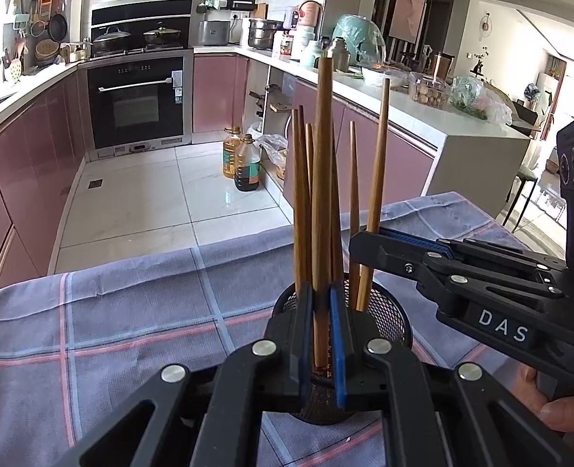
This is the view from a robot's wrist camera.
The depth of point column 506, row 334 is eighty-five millimetres.
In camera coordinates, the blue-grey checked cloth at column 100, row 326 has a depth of two hundred thirty-nine millimetres.
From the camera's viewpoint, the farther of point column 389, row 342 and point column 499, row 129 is point column 499, row 129.
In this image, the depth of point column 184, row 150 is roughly two thousand one hundred seventy-five millimetres.
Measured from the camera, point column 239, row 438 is fifty-one millimetres away.
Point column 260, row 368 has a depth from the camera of seventy-five millimetres.
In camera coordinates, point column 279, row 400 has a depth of sixty-nine millimetres.
